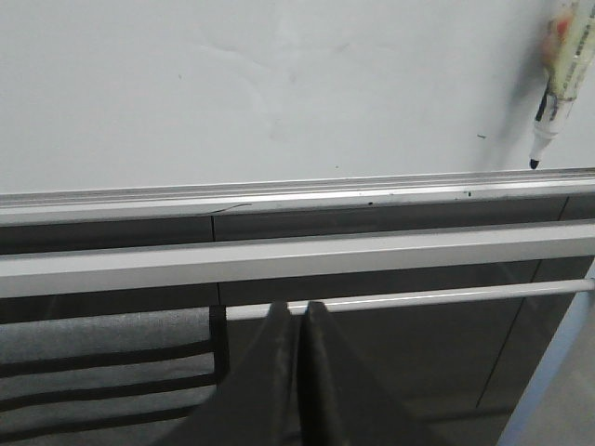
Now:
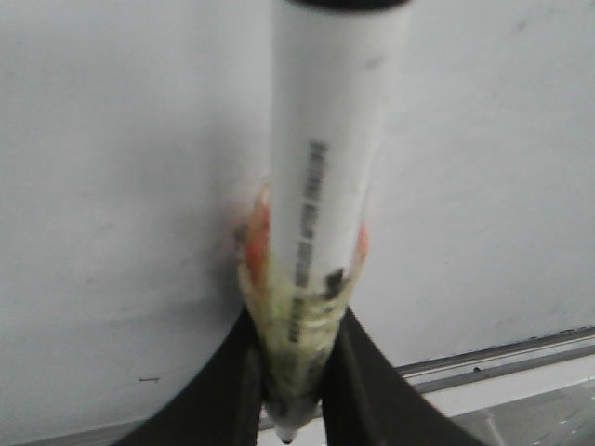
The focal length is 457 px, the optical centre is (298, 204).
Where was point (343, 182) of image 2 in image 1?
out of view
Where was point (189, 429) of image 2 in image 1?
on the gripper
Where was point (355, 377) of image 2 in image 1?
on the gripper
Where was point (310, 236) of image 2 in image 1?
out of view
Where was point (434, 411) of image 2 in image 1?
on the gripper
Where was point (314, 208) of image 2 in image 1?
out of view
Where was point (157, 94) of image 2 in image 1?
out of view
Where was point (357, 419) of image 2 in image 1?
on the gripper
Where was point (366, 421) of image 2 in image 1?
on the gripper
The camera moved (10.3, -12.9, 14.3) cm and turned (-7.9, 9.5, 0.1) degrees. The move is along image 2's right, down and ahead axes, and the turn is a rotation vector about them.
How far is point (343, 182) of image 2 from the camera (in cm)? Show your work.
In image 1: out of view, so can't triangulate
Estimated depth ~ 6.3 cm
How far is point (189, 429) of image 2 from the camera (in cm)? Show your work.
In image 1: it moves with the camera, so can't triangulate
Estimated depth ~ 6.3 cm
